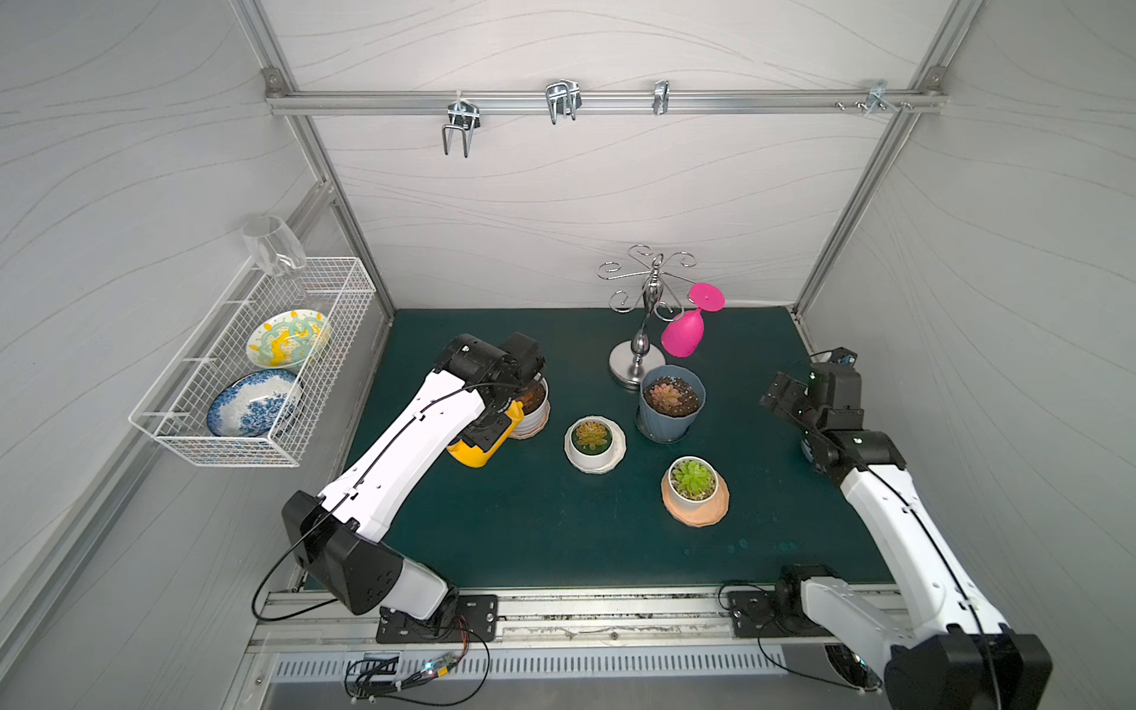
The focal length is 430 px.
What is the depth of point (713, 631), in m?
0.744
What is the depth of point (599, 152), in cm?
93.2
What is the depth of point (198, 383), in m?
0.604
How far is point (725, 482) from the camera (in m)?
0.897
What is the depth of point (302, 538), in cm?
41.2
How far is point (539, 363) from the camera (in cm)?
62.3
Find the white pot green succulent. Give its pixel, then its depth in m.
(692, 484), 0.805 m
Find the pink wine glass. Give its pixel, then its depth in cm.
(681, 336), 96.7 cm
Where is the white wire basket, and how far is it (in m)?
(245, 388), 0.632 m
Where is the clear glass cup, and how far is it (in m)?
(264, 235), 0.647 m
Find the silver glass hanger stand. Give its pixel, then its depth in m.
(626, 364), 1.100 m
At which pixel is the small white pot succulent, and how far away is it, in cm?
(596, 445), 89.5 cm
